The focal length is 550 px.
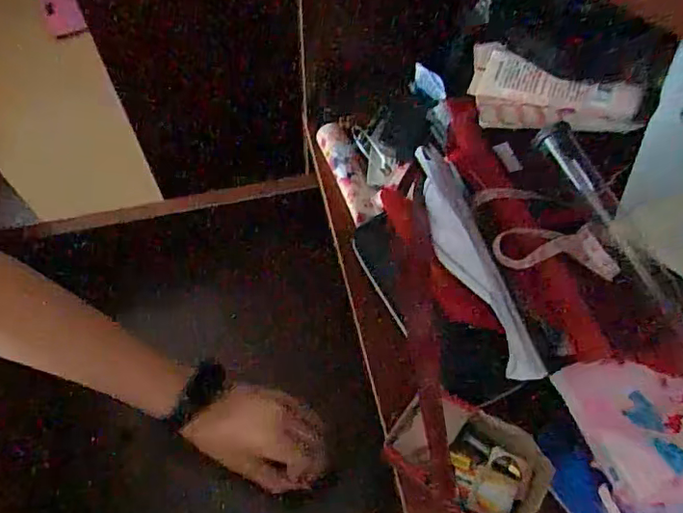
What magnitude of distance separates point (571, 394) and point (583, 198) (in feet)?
0.41

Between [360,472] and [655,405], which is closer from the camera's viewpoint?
[655,405]

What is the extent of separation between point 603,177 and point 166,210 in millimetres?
401

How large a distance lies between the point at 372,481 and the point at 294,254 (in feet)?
0.73

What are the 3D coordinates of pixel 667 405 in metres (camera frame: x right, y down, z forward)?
(0.189, 0.086, 0.320)

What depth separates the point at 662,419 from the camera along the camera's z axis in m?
0.32

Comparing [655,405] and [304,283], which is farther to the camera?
[304,283]

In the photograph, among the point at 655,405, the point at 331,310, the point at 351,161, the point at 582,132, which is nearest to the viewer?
the point at 655,405

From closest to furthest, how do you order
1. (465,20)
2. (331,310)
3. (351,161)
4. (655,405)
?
(655,405), (465,20), (351,161), (331,310)

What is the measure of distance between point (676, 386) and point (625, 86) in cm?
18.3

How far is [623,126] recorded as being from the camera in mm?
352

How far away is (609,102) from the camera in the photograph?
0.35m

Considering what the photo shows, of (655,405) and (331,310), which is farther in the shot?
(331,310)

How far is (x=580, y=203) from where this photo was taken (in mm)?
331

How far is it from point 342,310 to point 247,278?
0.330 feet

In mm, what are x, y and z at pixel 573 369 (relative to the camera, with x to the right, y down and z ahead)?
(147, 72, 351)

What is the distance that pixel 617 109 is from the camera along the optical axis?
0.35 meters

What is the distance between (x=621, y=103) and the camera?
0.35m

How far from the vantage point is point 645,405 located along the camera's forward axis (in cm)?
32.6

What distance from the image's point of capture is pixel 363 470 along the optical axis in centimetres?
44.1

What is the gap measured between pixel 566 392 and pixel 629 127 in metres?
0.17

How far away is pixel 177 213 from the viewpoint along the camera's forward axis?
0.56 meters

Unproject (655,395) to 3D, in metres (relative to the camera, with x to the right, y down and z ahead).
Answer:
(0.185, 0.082, 0.325)
